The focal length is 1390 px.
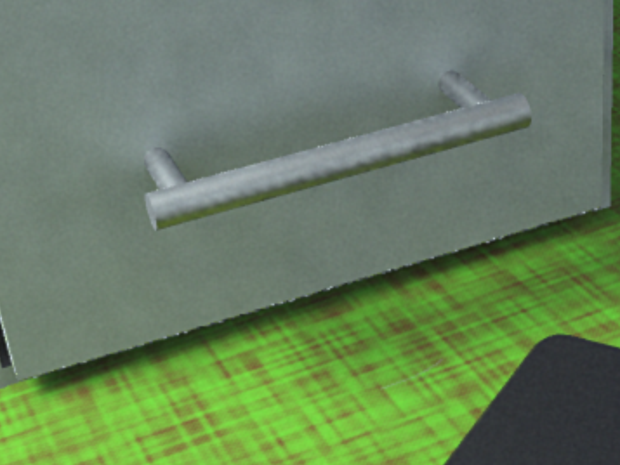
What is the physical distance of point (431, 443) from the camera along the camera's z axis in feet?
1.325

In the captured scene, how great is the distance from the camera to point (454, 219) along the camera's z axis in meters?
0.468

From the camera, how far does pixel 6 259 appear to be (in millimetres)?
415

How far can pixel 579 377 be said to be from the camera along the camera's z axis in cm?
40.4

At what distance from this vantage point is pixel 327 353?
17.59 inches

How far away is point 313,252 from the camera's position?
45.4cm

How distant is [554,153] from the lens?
471 mm

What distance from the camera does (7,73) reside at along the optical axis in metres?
0.388
